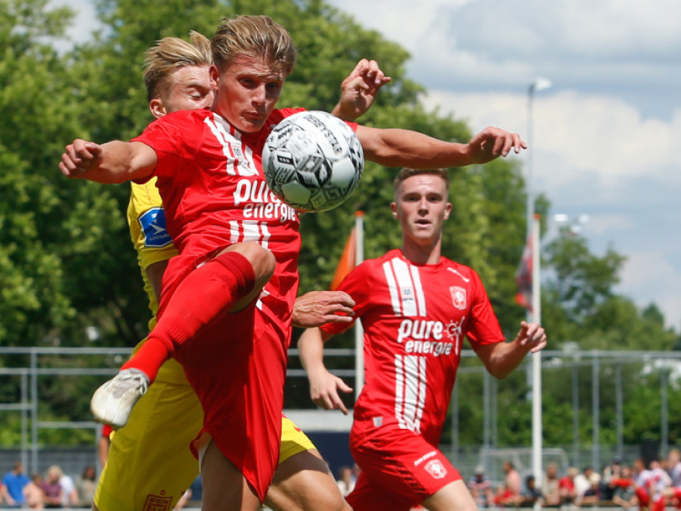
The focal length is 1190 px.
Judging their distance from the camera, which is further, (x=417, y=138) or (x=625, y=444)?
(x=625, y=444)

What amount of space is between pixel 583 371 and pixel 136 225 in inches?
1615

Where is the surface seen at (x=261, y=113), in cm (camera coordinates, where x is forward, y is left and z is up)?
(518, 34, 62)

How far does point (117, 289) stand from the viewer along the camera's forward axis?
124 ft

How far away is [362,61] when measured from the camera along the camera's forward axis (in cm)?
613

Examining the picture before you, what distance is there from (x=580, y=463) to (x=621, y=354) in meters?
5.83

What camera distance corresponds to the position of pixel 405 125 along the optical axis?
1394 inches

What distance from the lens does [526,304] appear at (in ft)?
83.3

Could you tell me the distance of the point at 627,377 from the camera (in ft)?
193

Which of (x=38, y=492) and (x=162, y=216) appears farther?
(x=38, y=492)

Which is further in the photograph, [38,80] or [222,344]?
[38,80]

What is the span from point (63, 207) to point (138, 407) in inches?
1239

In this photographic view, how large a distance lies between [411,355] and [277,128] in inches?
105

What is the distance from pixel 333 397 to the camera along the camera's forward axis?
6424mm

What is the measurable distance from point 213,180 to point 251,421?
1.05m

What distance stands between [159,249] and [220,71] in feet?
3.68

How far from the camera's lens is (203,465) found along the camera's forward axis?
525 cm

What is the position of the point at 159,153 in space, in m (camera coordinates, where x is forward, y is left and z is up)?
(4.89, 0.75, 0.42)

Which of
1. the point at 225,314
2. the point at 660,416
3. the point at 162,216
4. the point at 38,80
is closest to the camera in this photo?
the point at 225,314

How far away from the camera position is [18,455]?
24777mm

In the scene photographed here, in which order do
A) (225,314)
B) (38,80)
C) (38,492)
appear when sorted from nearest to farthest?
(225,314) → (38,492) → (38,80)

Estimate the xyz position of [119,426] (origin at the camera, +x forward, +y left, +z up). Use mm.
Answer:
(4368, 817, -634)

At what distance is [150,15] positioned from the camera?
35948mm
